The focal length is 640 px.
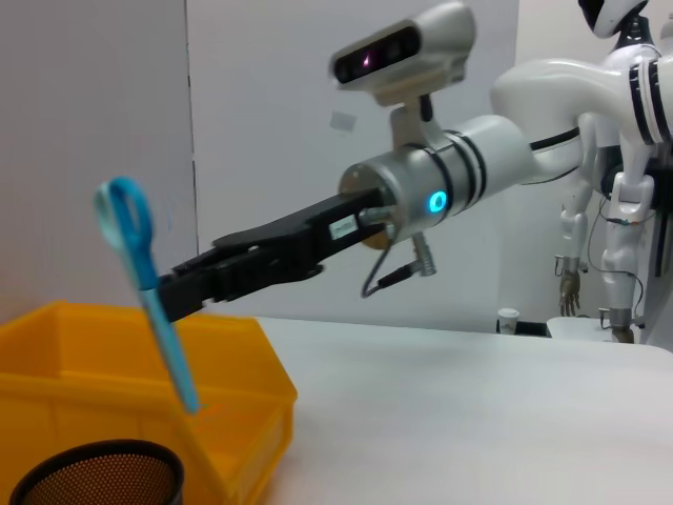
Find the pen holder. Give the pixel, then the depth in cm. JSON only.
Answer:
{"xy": [99, 472], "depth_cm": 36.1}

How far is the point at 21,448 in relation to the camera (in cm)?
42.9

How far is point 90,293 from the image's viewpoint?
62.5 centimetres

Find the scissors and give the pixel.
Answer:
[147,289]

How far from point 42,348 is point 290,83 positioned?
1.434 feet

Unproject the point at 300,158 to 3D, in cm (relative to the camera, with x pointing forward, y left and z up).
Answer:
(82.2, 3.7, 12.5)

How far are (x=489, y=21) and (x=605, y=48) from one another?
5.502 ft

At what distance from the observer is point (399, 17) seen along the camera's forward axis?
0.761 metres

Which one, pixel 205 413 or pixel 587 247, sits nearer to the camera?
pixel 205 413

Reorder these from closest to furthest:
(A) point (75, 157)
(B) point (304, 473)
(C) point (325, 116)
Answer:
1. (B) point (304, 473)
2. (A) point (75, 157)
3. (C) point (325, 116)

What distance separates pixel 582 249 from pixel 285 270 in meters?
2.149

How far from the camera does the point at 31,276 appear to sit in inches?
21.11

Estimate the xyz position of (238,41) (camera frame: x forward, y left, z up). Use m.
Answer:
(0.794, 0.112, 0.264)

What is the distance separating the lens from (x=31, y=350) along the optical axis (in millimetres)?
520

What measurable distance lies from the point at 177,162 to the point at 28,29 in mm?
292

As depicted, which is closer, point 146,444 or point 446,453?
point 146,444

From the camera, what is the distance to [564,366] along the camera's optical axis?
0.718 metres

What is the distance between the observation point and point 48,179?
55.1 cm

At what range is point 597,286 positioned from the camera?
7.669 ft
